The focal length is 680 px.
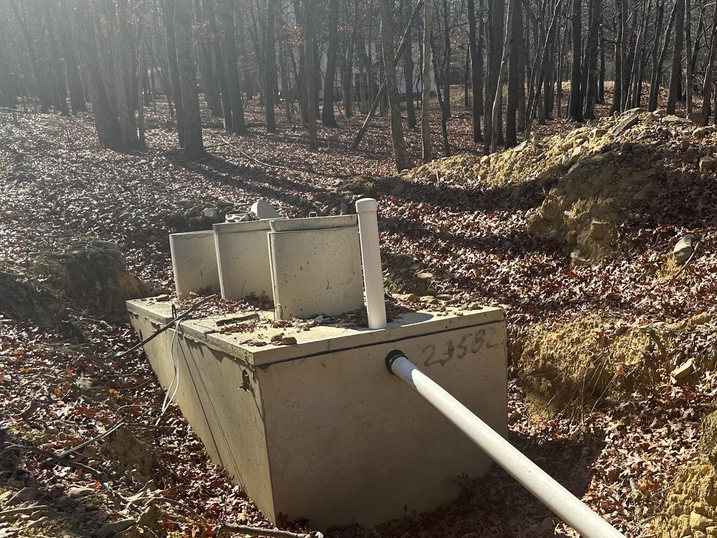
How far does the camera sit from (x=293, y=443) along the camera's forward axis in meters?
5.30

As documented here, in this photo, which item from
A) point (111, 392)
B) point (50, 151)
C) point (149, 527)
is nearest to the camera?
point (149, 527)

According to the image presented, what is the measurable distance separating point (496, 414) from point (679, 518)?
6.36 ft

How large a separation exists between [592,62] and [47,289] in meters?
18.2

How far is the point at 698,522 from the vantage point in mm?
4224

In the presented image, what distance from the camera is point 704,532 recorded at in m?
4.18

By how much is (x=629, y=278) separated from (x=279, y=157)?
13.3m

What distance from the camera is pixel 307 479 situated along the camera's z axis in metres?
5.38

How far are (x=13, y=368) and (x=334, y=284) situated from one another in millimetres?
3321

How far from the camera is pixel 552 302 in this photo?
314 inches

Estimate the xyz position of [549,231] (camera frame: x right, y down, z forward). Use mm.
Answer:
(2810, -553, 9821)

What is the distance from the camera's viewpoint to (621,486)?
495 cm

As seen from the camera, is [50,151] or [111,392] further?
[50,151]

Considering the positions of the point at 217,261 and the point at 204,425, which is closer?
the point at 204,425

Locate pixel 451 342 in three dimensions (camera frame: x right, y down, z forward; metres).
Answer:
(0.80, 0.63, 5.76)

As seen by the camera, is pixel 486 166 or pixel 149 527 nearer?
pixel 149 527

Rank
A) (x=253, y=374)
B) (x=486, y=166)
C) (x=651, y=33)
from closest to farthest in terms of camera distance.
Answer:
1. (x=253, y=374)
2. (x=486, y=166)
3. (x=651, y=33)

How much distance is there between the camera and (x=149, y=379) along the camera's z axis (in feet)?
27.4

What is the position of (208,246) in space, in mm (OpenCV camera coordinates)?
(-1890, -281, 8862)

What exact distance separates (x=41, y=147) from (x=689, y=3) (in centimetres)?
2020

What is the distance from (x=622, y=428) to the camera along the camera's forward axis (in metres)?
5.56

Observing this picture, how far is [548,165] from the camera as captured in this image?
36.7 ft

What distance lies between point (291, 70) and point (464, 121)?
9590 millimetres
